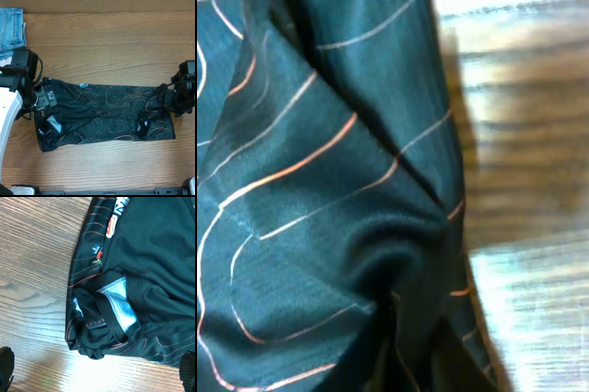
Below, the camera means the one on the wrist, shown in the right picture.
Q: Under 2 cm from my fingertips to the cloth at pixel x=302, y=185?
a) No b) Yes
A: a
